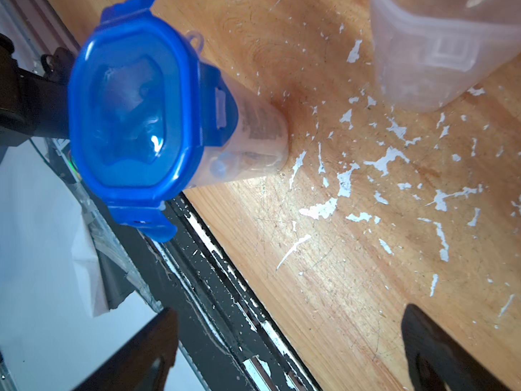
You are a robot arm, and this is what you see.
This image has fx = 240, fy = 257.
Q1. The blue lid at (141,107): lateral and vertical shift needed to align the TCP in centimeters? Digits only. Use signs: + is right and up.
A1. [-6.7, 6.7]

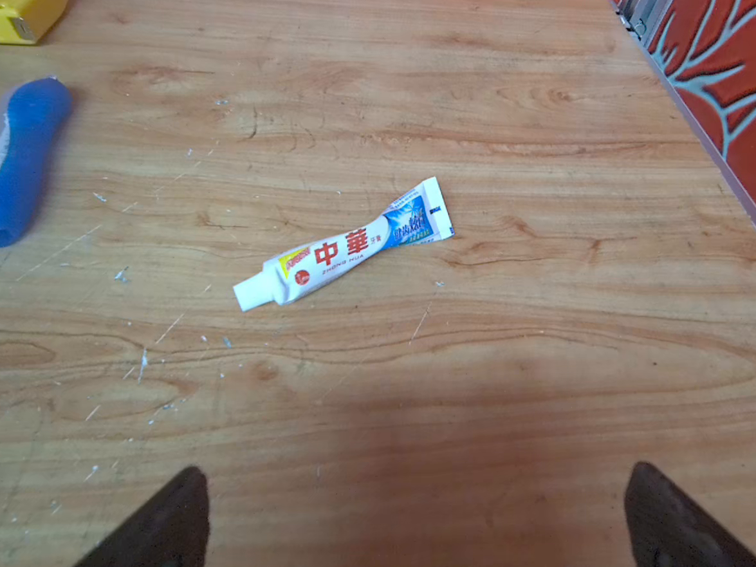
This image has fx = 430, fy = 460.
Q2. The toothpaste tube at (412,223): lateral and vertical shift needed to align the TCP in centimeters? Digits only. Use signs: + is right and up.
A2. [-0.4, 0.3]

